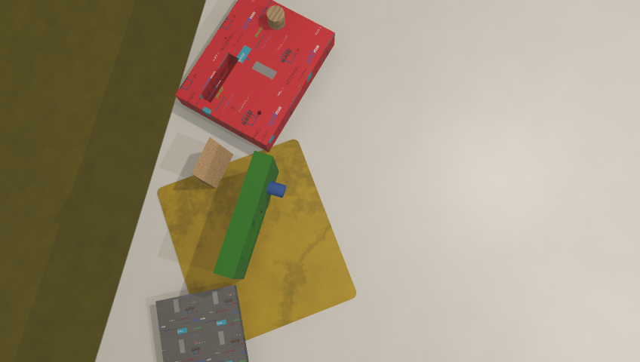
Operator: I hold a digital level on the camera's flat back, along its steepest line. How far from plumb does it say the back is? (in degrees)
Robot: 79
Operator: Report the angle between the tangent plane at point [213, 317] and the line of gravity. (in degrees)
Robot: 90
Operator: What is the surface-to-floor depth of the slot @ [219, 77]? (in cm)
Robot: 3.4
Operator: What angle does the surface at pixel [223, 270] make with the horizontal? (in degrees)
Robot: 0
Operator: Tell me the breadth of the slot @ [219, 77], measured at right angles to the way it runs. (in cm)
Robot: 2.1
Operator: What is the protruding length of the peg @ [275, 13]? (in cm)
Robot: 2.6
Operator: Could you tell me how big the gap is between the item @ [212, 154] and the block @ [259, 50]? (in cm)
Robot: 3.1
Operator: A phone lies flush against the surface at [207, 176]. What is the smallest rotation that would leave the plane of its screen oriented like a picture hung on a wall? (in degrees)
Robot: 24
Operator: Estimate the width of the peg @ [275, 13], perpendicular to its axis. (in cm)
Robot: 2.8
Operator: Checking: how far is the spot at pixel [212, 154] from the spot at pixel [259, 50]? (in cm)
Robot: 18.8
